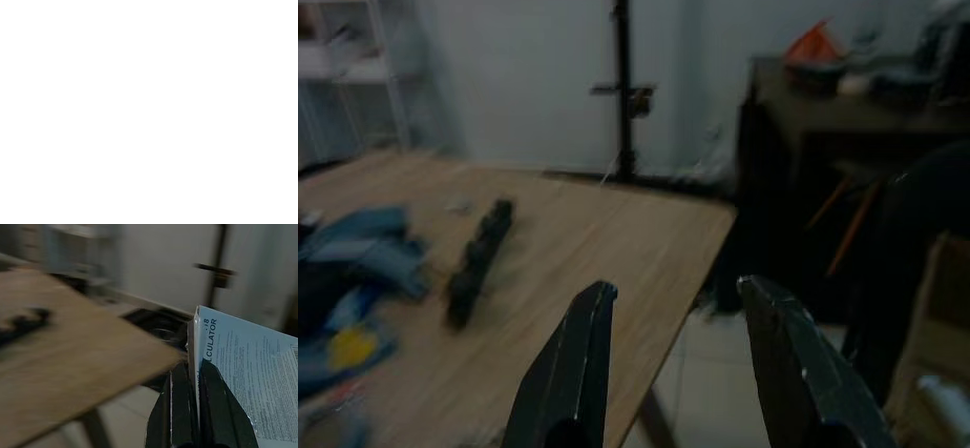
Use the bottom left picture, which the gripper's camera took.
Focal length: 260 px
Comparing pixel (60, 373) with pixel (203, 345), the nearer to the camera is pixel (203, 345).
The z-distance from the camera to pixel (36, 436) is 0.289 m.
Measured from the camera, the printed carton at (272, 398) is 0.122 m away.
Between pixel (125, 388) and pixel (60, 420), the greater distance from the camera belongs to pixel (125, 388).
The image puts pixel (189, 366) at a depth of 0.099 m.
